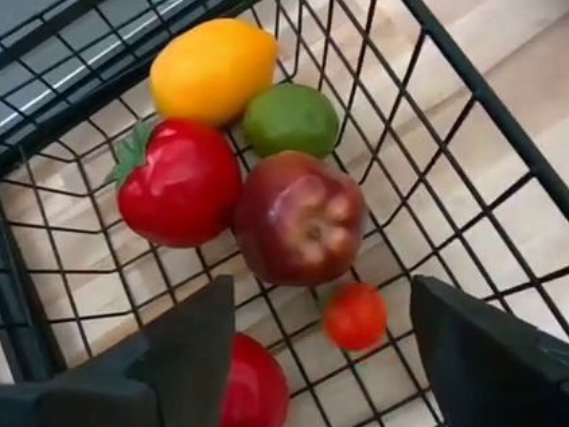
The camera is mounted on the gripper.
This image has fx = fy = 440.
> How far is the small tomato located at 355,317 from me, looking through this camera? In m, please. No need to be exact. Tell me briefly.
Estimated at 0.21 metres.
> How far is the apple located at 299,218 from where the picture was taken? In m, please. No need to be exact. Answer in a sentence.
Its depth is about 0.18 metres.
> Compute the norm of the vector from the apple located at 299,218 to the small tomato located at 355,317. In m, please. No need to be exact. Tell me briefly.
Around 0.07 metres.
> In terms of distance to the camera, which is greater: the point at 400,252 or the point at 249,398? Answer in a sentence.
The more distant is the point at 400,252.
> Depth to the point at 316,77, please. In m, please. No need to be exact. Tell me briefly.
Roughly 0.28 metres.
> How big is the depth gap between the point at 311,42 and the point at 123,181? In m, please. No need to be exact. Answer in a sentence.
I'd say 0.07 metres.
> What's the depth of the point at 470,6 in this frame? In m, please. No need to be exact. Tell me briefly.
Looks like 0.27 metres.
